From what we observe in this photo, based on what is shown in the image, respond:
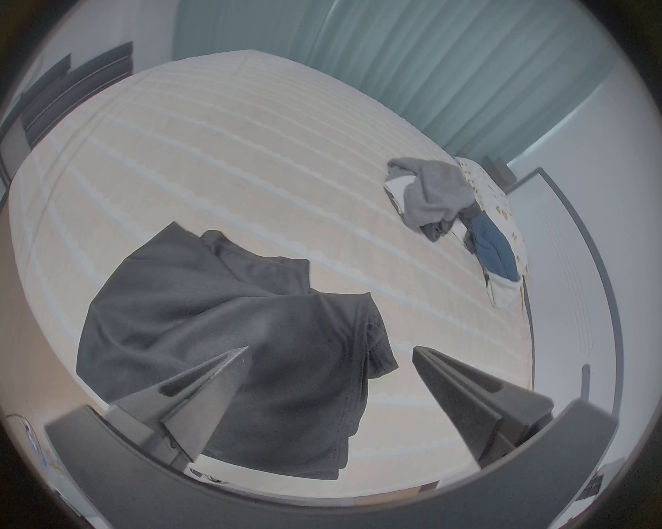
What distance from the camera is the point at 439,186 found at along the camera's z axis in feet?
1.032

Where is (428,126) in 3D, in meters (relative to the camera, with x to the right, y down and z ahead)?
(0.729, -1.022, 1.006)

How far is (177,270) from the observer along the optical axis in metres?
0.140

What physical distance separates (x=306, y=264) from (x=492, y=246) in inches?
20.74

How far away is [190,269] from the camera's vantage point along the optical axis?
14.7 centimetres

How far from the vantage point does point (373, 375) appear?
0.196 metres

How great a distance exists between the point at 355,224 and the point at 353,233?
0.84 inches

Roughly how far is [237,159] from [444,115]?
4.806ft

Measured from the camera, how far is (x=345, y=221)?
0.920ft

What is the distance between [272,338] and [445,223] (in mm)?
410

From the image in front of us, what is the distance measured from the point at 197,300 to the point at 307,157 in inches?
11.94

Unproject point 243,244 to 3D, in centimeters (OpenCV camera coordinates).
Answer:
(-10.4, -2.4, 20.3)

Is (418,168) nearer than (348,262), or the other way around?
(348,262)

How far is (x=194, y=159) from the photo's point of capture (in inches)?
8.46

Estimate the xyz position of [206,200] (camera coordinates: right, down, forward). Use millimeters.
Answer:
(-165, -87, 202)

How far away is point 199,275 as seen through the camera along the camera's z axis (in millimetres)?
145

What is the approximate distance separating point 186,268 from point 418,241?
0.380m

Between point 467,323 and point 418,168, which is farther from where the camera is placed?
point 418,168

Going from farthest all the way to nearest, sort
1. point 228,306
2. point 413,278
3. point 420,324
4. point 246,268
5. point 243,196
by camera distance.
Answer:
point 413,278, point 420,324, point 243,196, point 246,268, point 228,306

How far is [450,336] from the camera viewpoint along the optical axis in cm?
28.4

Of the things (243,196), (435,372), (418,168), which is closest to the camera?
(435,372)

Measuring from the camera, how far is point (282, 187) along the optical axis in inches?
10.19

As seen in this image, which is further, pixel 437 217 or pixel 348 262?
pixel 437 217
